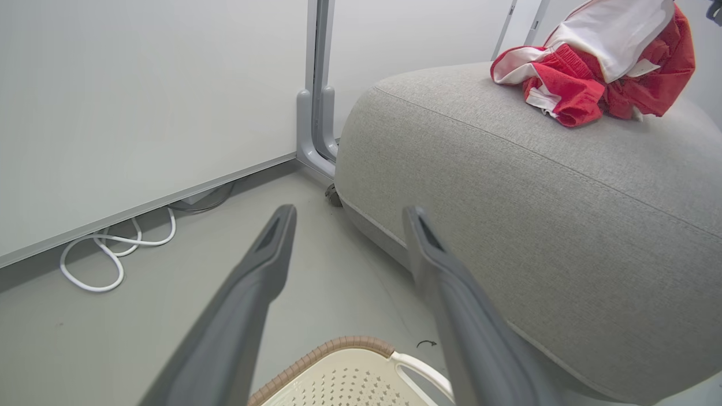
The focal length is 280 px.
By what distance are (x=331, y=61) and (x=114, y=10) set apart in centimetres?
43.9

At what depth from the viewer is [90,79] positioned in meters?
0.380

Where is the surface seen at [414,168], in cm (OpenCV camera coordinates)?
(7.7, -5.1, 40.8)

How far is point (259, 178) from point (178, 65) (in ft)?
1.190

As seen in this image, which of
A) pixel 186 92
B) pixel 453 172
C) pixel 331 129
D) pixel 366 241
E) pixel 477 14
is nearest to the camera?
pixel 453 172

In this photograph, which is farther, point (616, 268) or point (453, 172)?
point (453, 172)

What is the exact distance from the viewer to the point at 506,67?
0.411 meters

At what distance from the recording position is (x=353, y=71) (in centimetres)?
76.4

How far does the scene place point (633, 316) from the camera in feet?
0.902

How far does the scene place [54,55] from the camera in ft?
1.109

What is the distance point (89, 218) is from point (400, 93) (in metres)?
0.571

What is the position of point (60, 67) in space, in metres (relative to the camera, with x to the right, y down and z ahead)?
(-0.407, -0.183, 0.349)

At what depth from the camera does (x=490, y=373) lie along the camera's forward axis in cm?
5.0

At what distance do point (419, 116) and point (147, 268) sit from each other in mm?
553

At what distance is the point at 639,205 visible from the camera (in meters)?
0.266

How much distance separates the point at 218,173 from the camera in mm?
619

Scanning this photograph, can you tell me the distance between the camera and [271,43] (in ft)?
1.818

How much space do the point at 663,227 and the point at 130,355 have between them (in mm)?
671

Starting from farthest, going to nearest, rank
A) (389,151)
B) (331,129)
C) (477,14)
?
1. (477,14)
2. (331,129)
3. (389,151)

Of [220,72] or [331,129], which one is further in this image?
[331,129]

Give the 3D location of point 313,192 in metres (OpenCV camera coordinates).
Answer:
(-0.128, -0.030, 0.760)

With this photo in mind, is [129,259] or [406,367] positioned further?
[129,259]

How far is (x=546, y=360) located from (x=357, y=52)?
0.755 m
